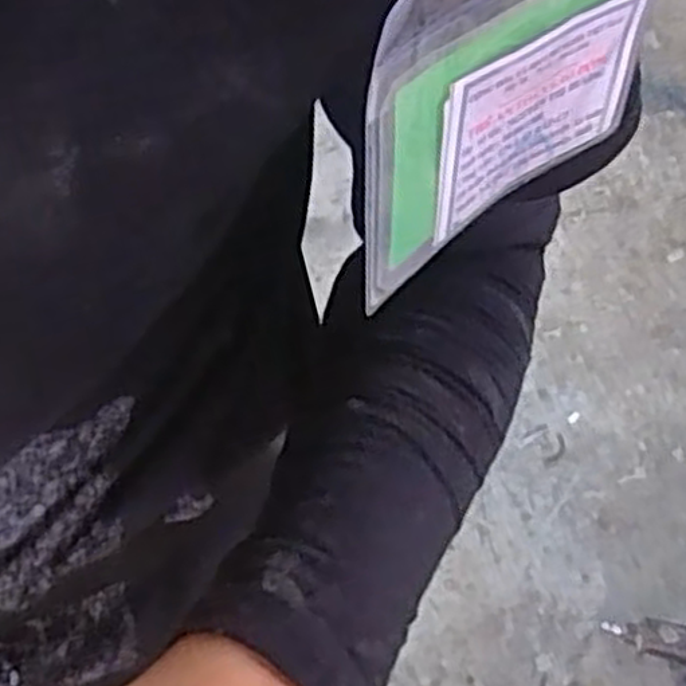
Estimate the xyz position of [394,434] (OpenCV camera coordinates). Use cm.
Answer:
(1.4, 2.5, 27.0)

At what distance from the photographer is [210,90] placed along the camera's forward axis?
18.9cm

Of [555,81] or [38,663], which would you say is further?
[38,663]

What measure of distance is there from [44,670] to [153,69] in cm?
26.7

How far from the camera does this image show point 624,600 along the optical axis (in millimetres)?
1296

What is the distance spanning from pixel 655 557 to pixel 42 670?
1.106 metres

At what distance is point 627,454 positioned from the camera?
1405 millimetres

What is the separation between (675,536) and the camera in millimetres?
1340

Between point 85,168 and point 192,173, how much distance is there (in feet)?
0.071

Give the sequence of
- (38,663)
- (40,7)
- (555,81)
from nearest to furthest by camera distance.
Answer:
(40,7), (555,81), (38,663)

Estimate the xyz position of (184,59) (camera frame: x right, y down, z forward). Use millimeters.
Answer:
(-31, -56, 185)

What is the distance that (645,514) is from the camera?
135.9 centimetres

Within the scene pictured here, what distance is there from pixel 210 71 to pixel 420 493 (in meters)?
0.130

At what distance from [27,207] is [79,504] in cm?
16.9

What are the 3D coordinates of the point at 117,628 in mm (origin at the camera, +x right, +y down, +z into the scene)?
(-87, 109, 389)

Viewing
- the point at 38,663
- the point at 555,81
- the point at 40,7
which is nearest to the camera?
the point at 40,7

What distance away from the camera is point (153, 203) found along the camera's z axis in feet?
0.644

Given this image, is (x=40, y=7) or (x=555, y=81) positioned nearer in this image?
(x=40, y=7)

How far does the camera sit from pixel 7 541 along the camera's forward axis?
1.095 ft

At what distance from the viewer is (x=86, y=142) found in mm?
186

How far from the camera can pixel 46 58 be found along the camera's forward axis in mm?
176

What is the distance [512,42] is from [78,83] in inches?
3.63
